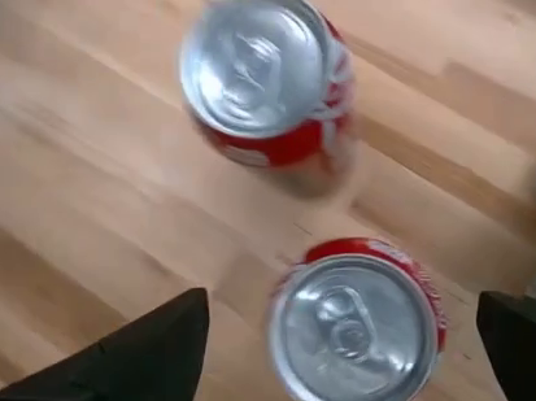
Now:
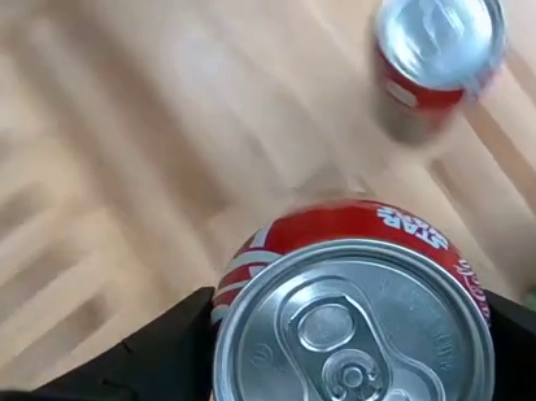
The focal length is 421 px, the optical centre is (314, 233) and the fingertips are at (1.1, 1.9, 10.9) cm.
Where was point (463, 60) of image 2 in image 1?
[296, 87]
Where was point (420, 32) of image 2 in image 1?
[232, 75]
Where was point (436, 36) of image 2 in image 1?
[250, 73]
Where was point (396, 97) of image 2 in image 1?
[243, 164]
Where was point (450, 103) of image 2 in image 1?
[314, 144]
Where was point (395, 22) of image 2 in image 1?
[199, 76]
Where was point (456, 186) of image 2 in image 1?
[387, 220]
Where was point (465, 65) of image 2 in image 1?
[300, 93]
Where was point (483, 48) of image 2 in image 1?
[314, 63]
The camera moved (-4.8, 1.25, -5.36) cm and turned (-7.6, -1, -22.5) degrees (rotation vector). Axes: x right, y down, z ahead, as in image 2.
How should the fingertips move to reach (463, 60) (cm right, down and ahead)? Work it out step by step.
Same point in image 1: (296, 87)
Lens distortion: small
With the camera's turn undone = (296, 87) rotated by (7.6, 1, 22.5) degrees = (374, 28)
Parallax in x = 374 - 463 = -89 px
Pixels from centre = 374 - 314 = 60 px
Depth = (focal length · move right - pixels from centre · move ahead) / parallax = (421 · (-4.8) - 60 · (-5.36)) / (-89) = (-2020.8 - (-321.6)) / (-89) = -1699.2 / (-89) = 19.1 cm
Right of the camera = (x - centre x) · depth / focal length = (463 - 314) · 19.1 / 421 = 6.8 cm
Down from the camera = (y - centre y) · depth / focal length = (60 - 233) · 19.1 / 421 = -7.8 cm
Offset = (right, down, depth) - fingertips = (6.8, -7.8, 19.1) - (1.1, 1.9, 10.9) = (5.7, -9.7, 8.2) cm
Would the fingertips close on that exact spot? no
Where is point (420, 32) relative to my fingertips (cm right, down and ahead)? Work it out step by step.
Same point in image 1: (232, 75)
Lens distortion: small
With the camera's turn undone = (232, 75) rotated by (7.6, 1, 22.5) degrees = (316, -10)
Parallax in x = 316 - 420 = -104 px
Pixels from centre = 316 - 314 = 2 px
Depth = (focal length · move right - pixels from centre · move ahead) / parallax = (421 · (-4.8) - 2 · (-5.36)) / (-104) = (-2020.8 - (-10.72)) / (-104) = -2010.08 / (-104) = 19.3 cm
Right of the camera = (x - centre x) · depth / focal length = (420 - 314) · 19.3 / 421 = 4.9 cm
Down from the camera = (y - centre y) · depth / focal length = (32 - 233) · 19.3 / 421 = -9.2 cm
Offset = (right, down, depth) - fingertips = (4.9, -9.2, 19.3) - (1.1, 1.9, 10.9) = (3.8, -11.1, 8.4) cm
Would the fingertips close on that exact spot? no
